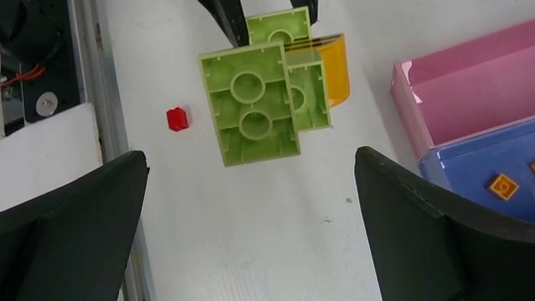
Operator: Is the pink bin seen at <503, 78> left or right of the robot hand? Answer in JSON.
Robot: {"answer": "right"}
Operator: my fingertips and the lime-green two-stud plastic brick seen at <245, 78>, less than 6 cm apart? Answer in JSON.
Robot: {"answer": true}
